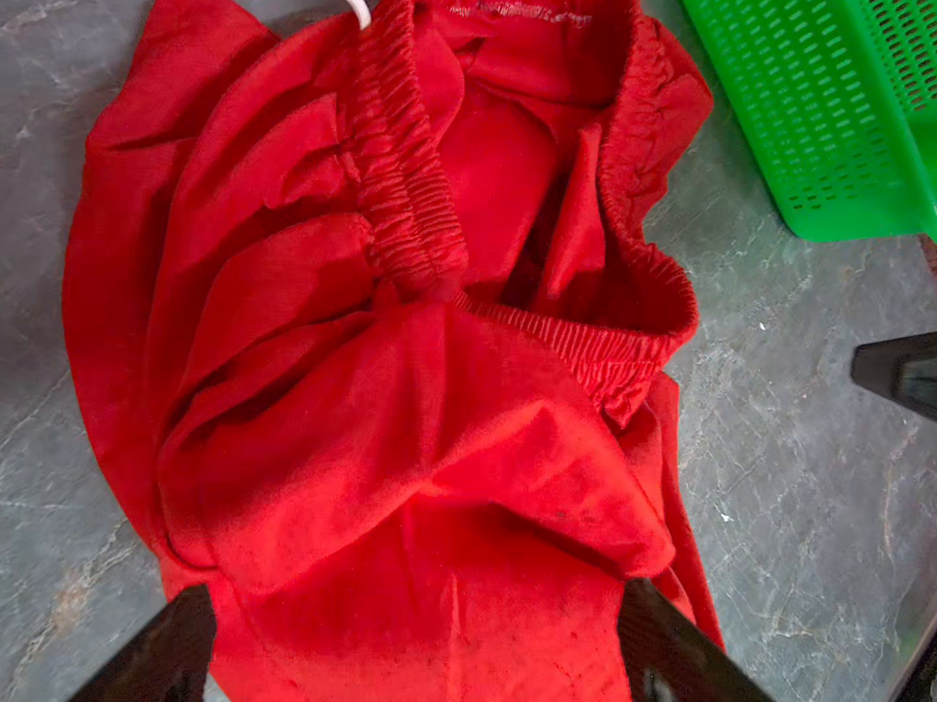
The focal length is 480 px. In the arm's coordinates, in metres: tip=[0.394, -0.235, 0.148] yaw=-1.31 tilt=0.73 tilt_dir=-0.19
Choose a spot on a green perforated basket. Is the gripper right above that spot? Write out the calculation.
Green perforated basket: pixel (883, 160)
Going straight down, the gripper lands at: (340, 544)
Error right in the image ≈ 0.345 m
Error up in the image ≈ 0.189 m
Image right, in the arm's axes = (cos(yaw), sin(yaw)) = (cos(-1.31), sin(-1.31)) = (0.258, -0.966)
Image up, in the arm's axes = (-sin(yaw), cos(yaw)) = (0.966, 0.258)
Move = error right * image right + error up * image up = 0.345 * (0.258, -0.966) + 0.189 * (0.966, 0.258) = (0.272, -0.285) m
Goal = tip + move = (0.394, -0.235) + (0.272, -0.285) = (0.666, -0.520) m
Distance to move = sqrt(0.272^2 + (-0.285)^2) = 0.394 m
Lined up (within 0.02 m)? 0.394 >= 0.02, so no
